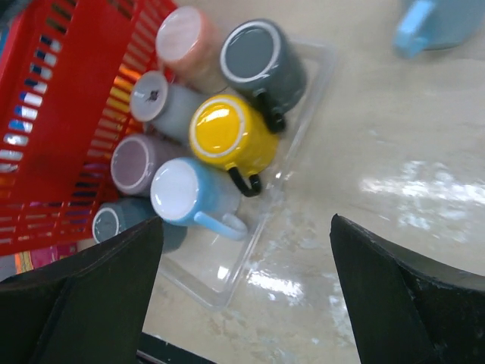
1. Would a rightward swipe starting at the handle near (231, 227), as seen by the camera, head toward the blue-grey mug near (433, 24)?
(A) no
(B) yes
B
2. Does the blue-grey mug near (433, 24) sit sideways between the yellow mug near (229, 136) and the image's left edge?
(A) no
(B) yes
A
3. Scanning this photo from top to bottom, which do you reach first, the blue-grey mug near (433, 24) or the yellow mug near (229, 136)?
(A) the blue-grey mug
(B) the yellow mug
A
